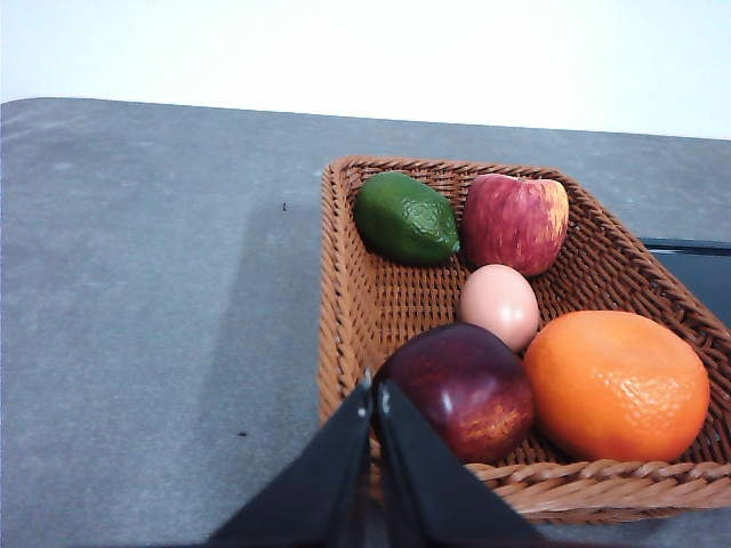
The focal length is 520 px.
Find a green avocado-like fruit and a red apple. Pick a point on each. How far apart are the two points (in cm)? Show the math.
Green avocado-like fruit: pixel (404, 219), depth ≈ 34.8 cm
Red apple: pixel (516, 217), depth ≈ 33.2 cm
Difference in the image plane ≈ 7.1 cm
Depth difference = 34.8 - 33.2 = 1.6 cm
Straight-line distance = √(difference in the image plane² + depth difference²) = √(7.1² + 1.6²) = 7.3 cm
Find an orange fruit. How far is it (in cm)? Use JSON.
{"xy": [623, 388], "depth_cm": 20.8}
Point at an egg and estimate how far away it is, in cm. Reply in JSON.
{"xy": [498, 301], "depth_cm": 28.6}
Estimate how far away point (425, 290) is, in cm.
35.4
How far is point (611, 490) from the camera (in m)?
0.169
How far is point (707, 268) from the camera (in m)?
0.432
